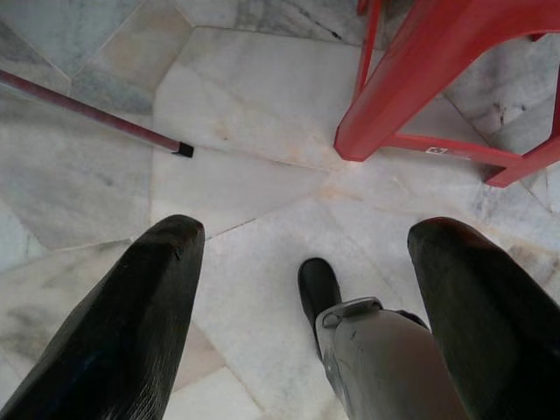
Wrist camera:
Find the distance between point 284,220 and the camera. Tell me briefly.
Point 284,220 sits 26 in from the camera.
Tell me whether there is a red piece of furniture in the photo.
Yes, there is.
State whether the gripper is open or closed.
It is open.
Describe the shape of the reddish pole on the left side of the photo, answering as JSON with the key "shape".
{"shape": "long, thin and straight"}
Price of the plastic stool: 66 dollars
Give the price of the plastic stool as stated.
66 dollars
